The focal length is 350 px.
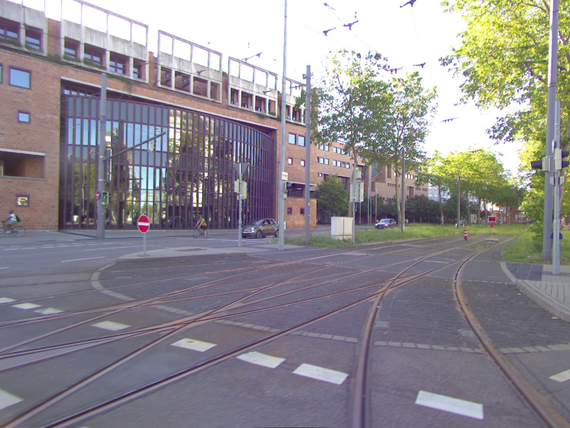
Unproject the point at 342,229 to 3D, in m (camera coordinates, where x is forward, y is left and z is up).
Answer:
(21.65, -3.61, -0.95)

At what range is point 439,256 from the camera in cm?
1181

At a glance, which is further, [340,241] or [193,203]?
[193,203]

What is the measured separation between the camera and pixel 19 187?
29.4 m

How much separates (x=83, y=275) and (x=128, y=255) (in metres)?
3.26

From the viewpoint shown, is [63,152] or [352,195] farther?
[63,152]

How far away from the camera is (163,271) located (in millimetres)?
8653

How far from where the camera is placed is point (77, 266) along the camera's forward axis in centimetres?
954

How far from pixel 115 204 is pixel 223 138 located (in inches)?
508

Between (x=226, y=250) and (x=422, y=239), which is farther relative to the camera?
(x=422, y=239)

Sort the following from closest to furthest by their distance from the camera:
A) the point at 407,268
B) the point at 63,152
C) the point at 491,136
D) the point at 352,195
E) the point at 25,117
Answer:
the point at 407,268, the point at 352,195, the point at 491,136, the point at 25,117, the point at 63,152

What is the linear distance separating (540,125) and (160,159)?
100 ft

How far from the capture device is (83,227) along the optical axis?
31.8m

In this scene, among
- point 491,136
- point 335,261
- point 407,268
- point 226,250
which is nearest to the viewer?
point 407,268

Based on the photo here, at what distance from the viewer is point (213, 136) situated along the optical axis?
37.7m

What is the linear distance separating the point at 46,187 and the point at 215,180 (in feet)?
48.5

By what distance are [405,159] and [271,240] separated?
19788 mm

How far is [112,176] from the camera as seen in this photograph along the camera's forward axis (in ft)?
107

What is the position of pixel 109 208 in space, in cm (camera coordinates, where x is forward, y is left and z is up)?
(3640, 1781, 56)

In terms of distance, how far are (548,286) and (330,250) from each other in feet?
27.6

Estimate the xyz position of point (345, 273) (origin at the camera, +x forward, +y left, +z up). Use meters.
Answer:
(8.27, -1.43, -1.34)

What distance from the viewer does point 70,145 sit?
1250 inches

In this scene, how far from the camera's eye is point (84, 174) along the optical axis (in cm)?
3202
